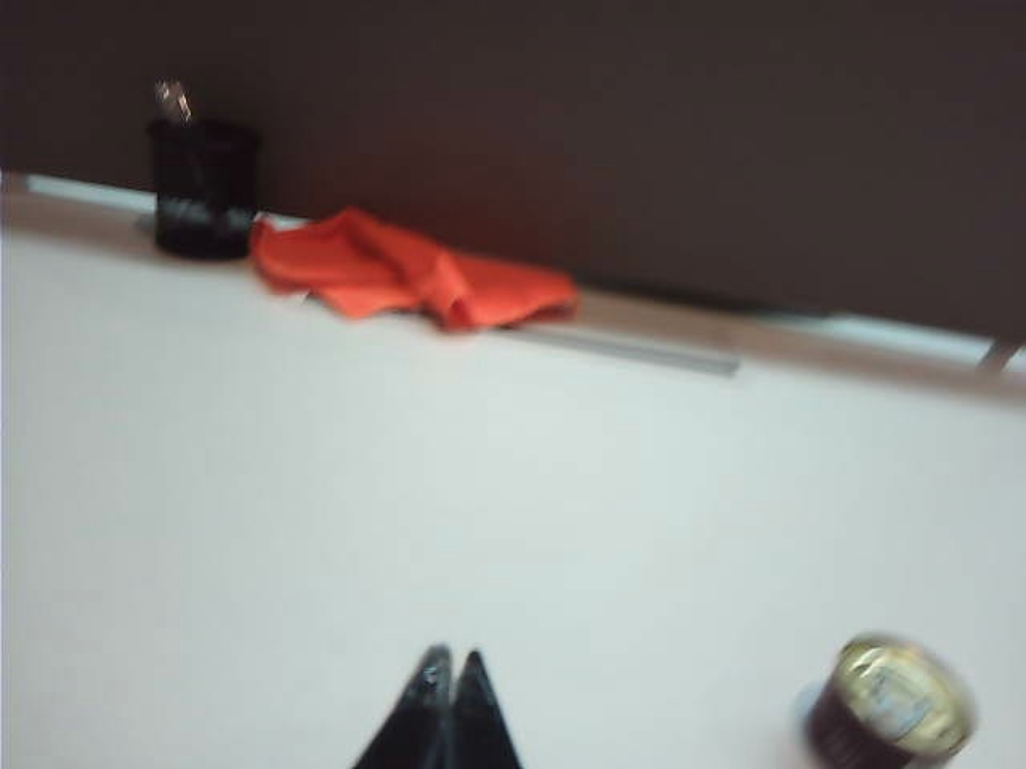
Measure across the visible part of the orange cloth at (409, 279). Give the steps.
Real size ≈ 25.5 cm
Edge pixels: (252, 230), (527, 317)
Size in pixels = sqrt((527 - 252)^2 + (317 - 230)^2) = 288 px
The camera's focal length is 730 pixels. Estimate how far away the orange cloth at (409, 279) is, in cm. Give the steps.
Depth = focal length * real size / size in pixels = 730 * 25.5 / 288 = 64.6 cm
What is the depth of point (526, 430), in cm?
47.9
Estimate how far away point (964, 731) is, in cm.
27.4
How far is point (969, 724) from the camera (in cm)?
27.7
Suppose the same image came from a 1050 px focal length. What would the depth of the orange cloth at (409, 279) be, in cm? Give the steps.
Depth = focal length * real size / size in pixels = 1050 * 25.5 / 288 = 93.0 cm
